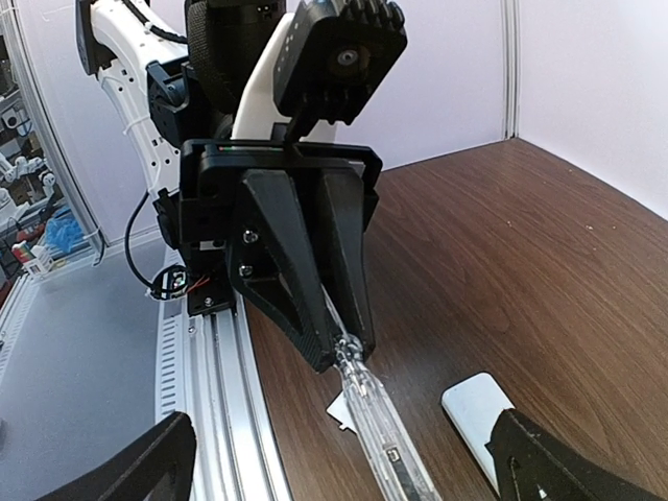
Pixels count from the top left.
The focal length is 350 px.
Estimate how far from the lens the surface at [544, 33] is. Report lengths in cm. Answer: 58.9 cm
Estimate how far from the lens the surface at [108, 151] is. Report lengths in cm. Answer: 55.6 cm
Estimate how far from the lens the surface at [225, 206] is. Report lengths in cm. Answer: 14.7 cm
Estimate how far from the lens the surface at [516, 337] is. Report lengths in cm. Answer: 34.6 cm
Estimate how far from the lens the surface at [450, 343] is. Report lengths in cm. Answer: 35.8 cm
